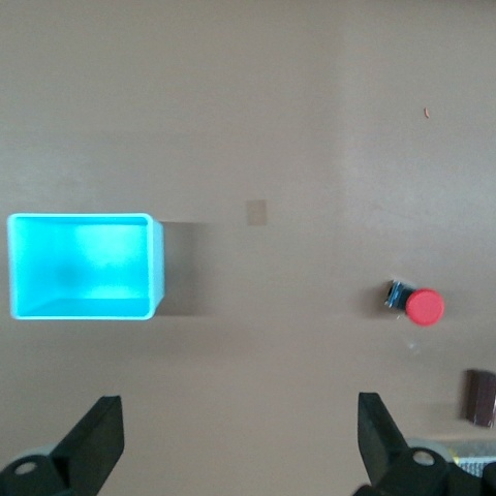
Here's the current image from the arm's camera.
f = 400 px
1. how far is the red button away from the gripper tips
11.9in
